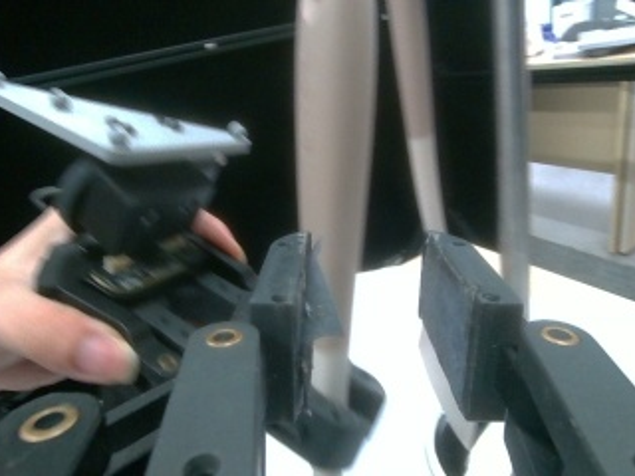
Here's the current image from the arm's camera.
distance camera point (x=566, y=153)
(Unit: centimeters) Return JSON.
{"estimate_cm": 168.1}
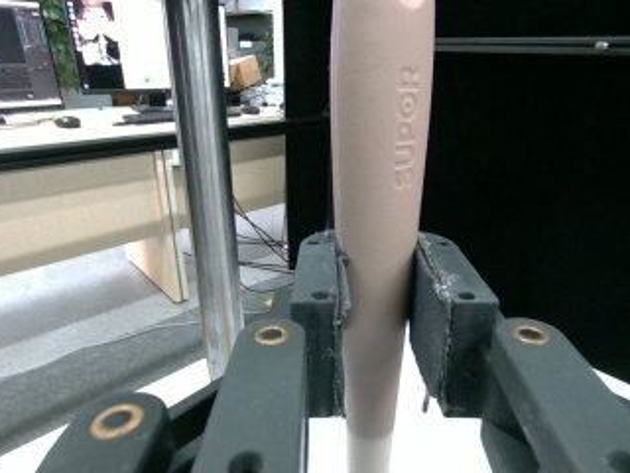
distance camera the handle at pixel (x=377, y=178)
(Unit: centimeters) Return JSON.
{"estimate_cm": 8.5}
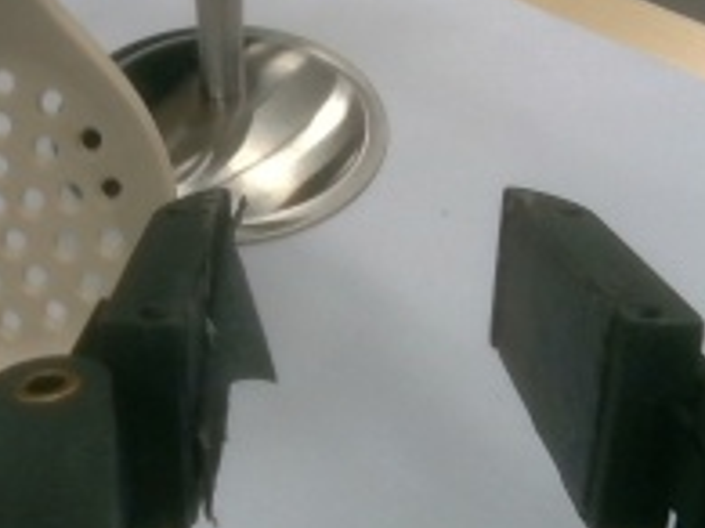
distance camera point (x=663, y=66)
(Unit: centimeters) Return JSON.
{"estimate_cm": 40.6}
